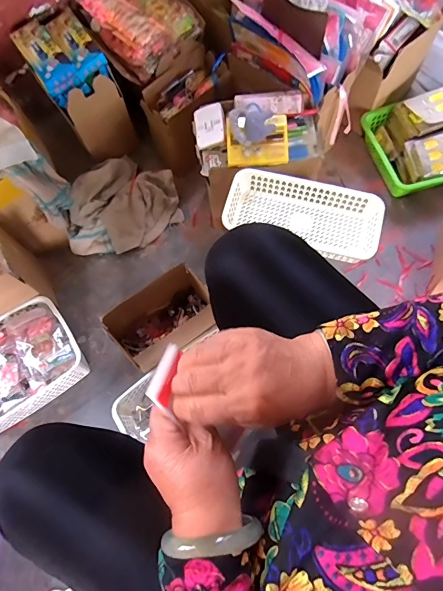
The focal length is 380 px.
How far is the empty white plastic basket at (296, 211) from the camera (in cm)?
69.3
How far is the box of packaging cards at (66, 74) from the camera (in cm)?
90.6
